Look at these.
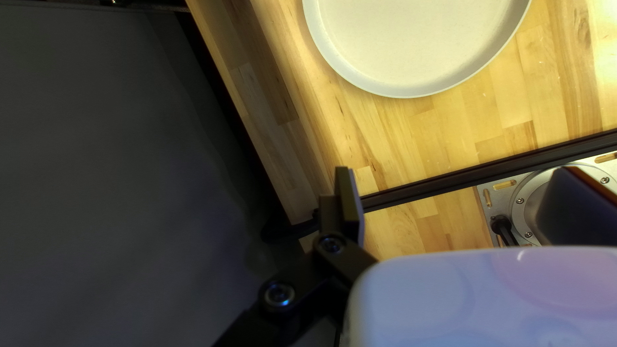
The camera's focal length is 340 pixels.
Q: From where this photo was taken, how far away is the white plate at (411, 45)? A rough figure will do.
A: 0.42 m
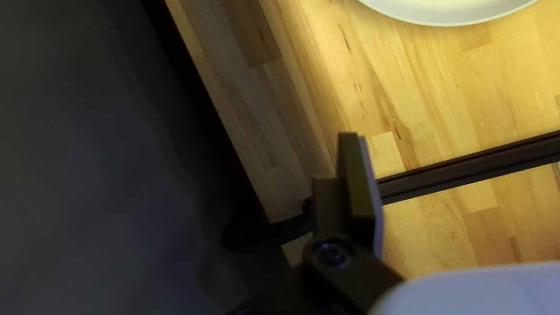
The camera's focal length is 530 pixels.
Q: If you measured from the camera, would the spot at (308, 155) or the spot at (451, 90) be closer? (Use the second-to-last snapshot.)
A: the spot at (451, 90)
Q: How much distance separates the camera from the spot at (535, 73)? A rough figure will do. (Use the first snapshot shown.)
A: 0.41 m
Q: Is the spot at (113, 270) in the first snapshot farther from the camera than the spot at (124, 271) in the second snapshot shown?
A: no
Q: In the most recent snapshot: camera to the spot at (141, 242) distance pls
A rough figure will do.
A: 0.50 m
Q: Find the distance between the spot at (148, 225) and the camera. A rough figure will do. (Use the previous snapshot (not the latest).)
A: 0.41 m
